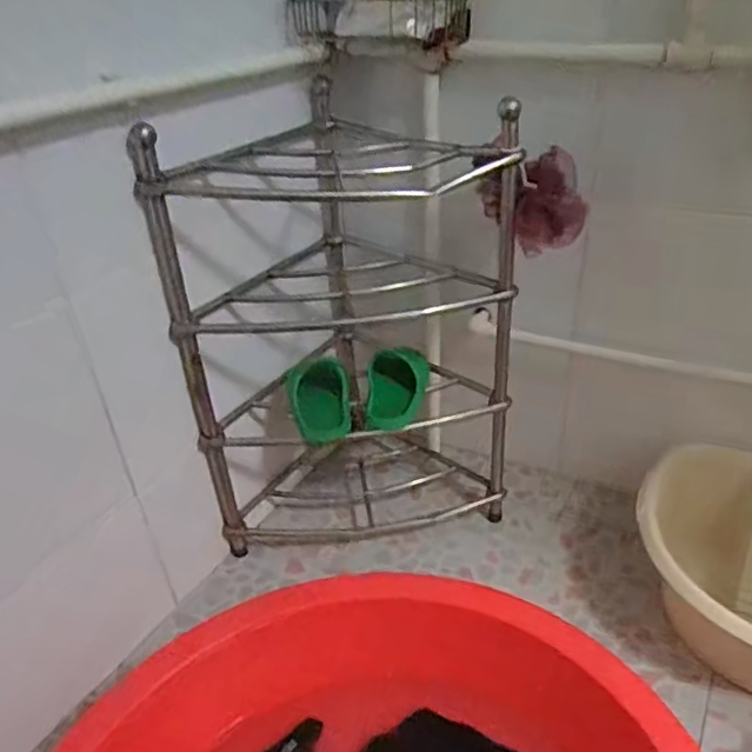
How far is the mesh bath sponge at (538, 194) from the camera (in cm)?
91.1
